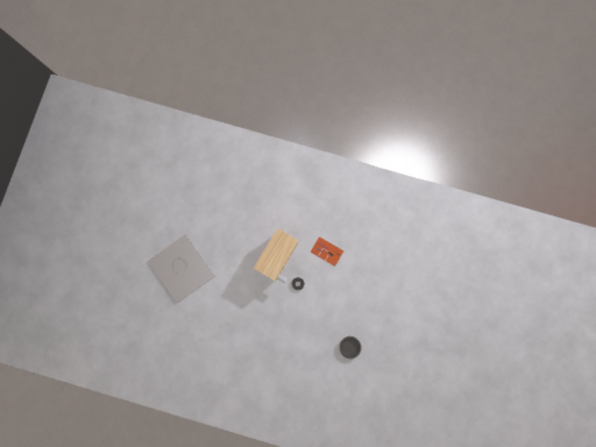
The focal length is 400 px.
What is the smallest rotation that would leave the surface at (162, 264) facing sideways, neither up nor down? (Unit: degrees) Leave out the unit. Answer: 90
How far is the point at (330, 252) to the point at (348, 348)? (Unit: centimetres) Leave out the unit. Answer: 28.3
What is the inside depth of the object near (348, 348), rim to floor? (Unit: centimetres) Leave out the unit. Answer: 1.6
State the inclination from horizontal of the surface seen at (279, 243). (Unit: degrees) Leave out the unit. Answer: 0
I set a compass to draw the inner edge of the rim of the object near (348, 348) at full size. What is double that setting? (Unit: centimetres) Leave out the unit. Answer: 5.5
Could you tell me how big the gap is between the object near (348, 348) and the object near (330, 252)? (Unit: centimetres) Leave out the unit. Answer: 20.3
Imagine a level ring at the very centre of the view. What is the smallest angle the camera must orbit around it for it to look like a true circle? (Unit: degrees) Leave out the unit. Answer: 7
